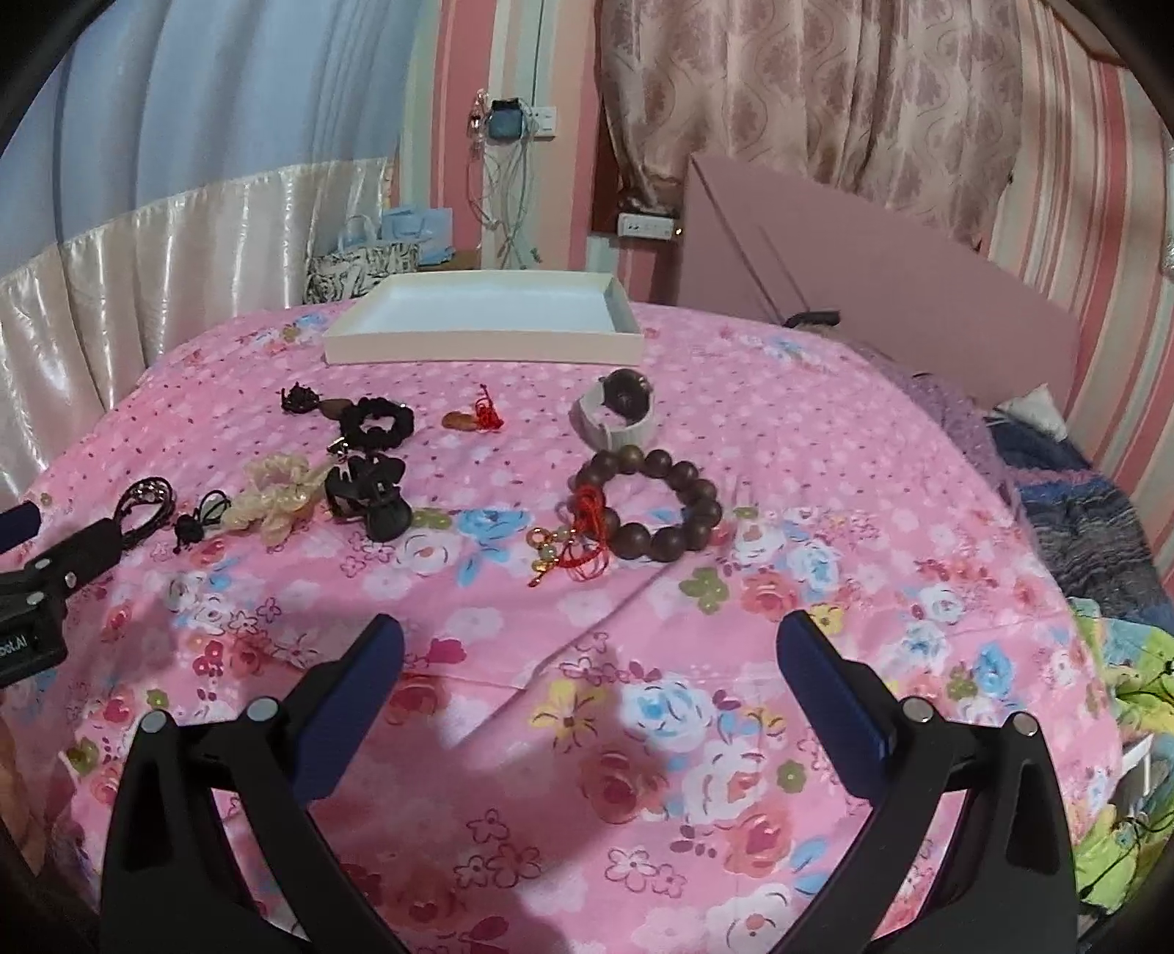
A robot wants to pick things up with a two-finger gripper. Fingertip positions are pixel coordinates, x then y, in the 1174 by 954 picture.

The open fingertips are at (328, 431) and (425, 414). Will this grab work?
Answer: Yes

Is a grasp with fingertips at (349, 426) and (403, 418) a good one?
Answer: No

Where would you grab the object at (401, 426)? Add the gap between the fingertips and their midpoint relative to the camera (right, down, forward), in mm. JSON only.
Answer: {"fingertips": [[324, 432], [429, 413]], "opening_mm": 86, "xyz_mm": [-164, -45, 320]}

